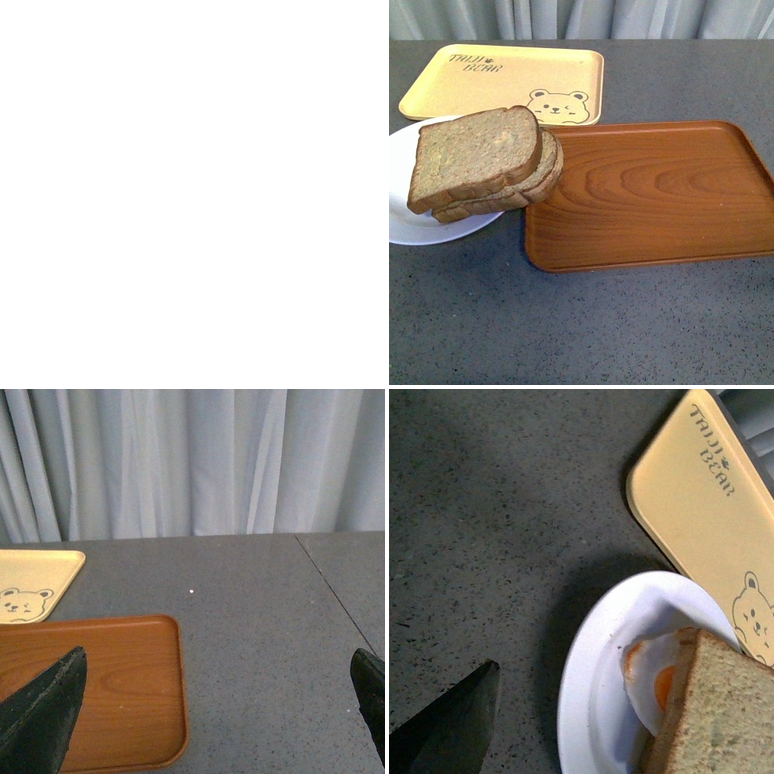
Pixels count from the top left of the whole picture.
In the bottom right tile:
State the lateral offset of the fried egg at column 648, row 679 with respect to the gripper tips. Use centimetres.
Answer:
Right by 1.8 cm.
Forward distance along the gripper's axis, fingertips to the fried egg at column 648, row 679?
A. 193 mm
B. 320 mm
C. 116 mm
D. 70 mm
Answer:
C
